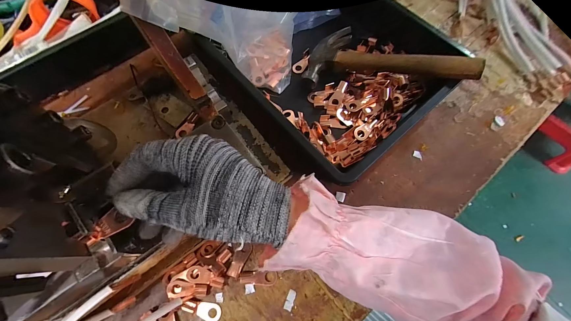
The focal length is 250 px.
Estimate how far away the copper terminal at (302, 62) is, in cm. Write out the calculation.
Edge pixels: (309, 50), (292, 71)
Actual span parallel to the image plane ≈ 4.2 cm
Span in pixels = √((309 − 292)² + (71 − 50)²) = 27 px
Depth = focal length × actual span ÷ span in pixels = 250 × 4.2 ÷ 27 = 38.9 cm
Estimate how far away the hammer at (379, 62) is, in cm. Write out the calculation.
Edge pixels: (307, 64), (485, 61)
Actual span parallel to the image plane ≈ 23.9 cm
Span in pixels = √((485 − 307)² + (64 − 61)²) = 178 px
Depth = focal length × actual span ÷ span in pixels = 250 × 23.9 ÷ 178 = 33.6 cm
